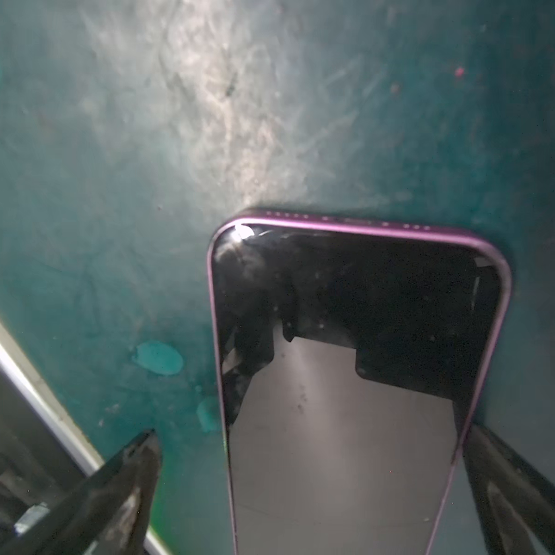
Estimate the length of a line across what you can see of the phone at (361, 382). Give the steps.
Physical span ≈ 7.9 cm
Edges: (218, 382), (482, 382)
Span in pixels = 482 - 218 = 264 px
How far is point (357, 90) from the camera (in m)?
0.066
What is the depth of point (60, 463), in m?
0.136
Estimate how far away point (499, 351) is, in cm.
8.5
